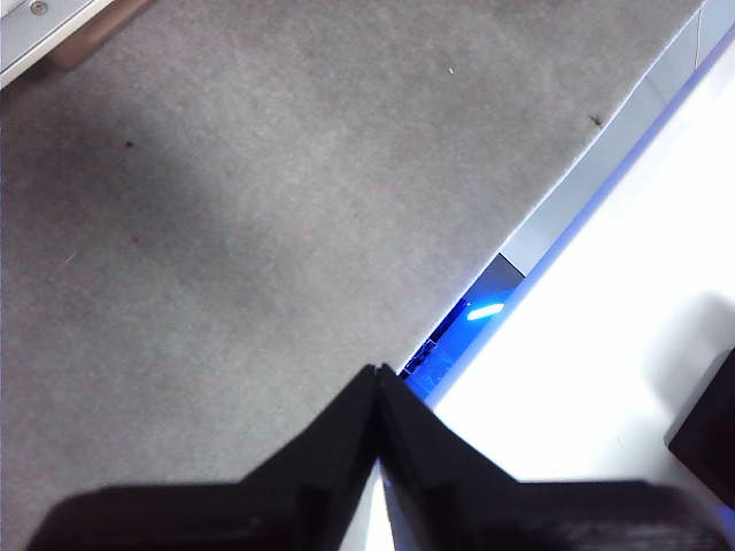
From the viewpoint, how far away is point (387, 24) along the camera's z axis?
1.017 ft

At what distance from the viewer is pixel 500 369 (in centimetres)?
30.6

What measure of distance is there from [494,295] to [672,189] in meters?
0.144

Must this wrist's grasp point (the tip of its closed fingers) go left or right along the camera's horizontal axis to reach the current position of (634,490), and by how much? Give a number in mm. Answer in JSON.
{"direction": "right", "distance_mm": 26}

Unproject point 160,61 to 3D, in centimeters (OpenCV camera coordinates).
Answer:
(-11.4, -11.4, 27.8)

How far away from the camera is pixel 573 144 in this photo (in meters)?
0.330

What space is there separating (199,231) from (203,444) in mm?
109

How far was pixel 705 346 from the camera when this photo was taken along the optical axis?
33.8 cm

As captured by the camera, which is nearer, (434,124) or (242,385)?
(242,385)

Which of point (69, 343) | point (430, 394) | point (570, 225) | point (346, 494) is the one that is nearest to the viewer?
point (346, 494)

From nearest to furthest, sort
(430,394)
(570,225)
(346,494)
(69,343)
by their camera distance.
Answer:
(346,494) < (69,343) < (430,394) < (570,225)

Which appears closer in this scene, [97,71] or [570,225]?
[97,71]

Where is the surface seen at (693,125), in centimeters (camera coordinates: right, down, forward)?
(21.4, -10.2, 35.4)

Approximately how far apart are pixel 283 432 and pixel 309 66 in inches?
7.99

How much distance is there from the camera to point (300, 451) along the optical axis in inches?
3.46

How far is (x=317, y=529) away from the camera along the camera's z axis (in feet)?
0.219

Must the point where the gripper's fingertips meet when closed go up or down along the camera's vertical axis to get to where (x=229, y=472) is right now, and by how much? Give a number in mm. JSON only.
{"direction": "down", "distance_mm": 70}

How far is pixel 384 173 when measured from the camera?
30.1 centimetres

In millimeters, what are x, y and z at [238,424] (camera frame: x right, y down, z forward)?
(-71, 76, 269)

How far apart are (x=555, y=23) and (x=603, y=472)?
0.282 metres

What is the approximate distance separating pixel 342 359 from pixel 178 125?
0.152m

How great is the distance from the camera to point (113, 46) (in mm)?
273

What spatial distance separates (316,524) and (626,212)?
0.327m

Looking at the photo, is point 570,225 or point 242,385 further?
point 570,225

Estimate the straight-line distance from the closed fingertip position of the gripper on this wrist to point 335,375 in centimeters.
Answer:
16.3

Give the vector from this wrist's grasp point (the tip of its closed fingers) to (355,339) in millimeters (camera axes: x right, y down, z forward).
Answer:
(-12, 5, 164)

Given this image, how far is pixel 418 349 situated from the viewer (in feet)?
0.974
